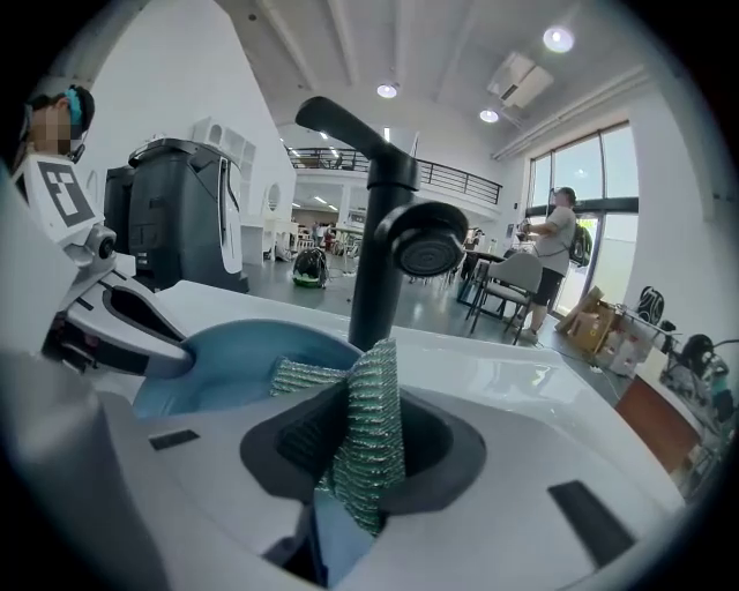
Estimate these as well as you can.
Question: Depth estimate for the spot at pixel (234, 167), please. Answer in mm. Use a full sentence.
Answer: The distance between the lens and the spot at pixel (234, 167) is 831 millimeters.

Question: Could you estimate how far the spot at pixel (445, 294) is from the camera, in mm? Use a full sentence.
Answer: The distance from the camera to the spot at pixel (445, 294) is 2648 millimeters.

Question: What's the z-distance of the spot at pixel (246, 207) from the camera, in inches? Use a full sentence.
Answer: The depth of the spot at pixel (246, 207) is 85.9 inches.

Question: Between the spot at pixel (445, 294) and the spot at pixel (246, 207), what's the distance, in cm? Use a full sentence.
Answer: The distance from the spot at pixel (445, 294) to the spot at pixel (246, 207) is 341.2 centimeters.

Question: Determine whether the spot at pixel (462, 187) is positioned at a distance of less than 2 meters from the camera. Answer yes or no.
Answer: no

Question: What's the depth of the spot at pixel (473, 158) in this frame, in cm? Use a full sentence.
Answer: From the viewpoint of this photo, the spot at pixel (473, 158) is 456.7 centimeters away.

